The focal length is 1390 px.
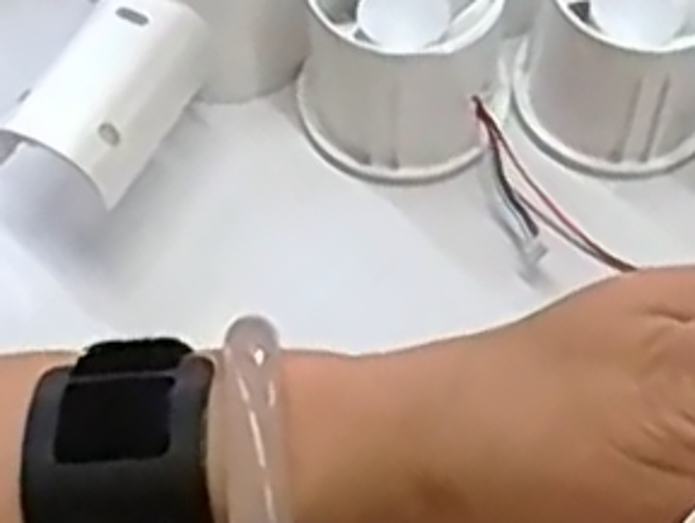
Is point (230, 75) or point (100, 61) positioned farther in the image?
point (230, 75)

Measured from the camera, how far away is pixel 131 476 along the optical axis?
0.268 meters

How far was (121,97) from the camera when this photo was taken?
34.8 centimetres

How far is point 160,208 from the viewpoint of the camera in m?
0.377

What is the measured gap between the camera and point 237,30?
375mm

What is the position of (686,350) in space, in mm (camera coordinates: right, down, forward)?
(59, 16, 242)

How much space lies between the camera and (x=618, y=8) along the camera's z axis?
0.362 m

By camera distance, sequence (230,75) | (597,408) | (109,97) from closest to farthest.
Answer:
(597,408)
(109,97)
(230,75)

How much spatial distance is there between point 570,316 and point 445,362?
0.026 m

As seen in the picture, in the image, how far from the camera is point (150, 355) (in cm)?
28.6

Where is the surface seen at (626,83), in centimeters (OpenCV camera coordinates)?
(7.1, -4.6, 35.2)

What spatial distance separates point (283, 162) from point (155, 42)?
50 millimetres

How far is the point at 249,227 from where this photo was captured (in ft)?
1.226

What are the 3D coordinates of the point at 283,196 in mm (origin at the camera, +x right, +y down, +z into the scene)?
(-17, -18, 376)

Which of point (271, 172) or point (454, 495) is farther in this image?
point (271, 172)

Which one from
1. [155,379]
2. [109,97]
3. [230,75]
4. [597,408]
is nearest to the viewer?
[597,408]

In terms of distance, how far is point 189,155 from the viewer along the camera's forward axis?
38.4cm

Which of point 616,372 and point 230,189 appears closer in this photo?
point 616,372

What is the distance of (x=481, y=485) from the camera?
0.254m

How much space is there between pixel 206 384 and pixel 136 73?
0.106 meters

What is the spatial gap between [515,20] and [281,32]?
0.066 meters

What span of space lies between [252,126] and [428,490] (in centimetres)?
15.4

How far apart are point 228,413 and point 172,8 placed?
0.422 feet
